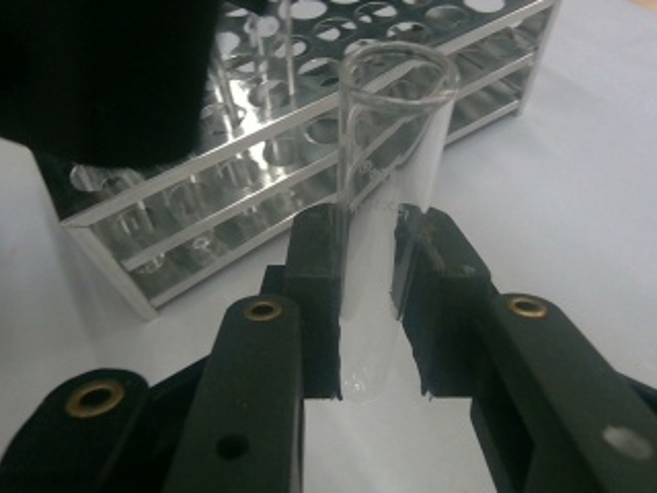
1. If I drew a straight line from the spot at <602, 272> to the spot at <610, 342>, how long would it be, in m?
0.035
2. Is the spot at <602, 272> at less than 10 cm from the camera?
No
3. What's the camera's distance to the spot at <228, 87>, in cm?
17.8
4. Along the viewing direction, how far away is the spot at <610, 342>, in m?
0.183
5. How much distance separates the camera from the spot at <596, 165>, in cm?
24.2
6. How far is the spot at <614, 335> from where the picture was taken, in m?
0.184
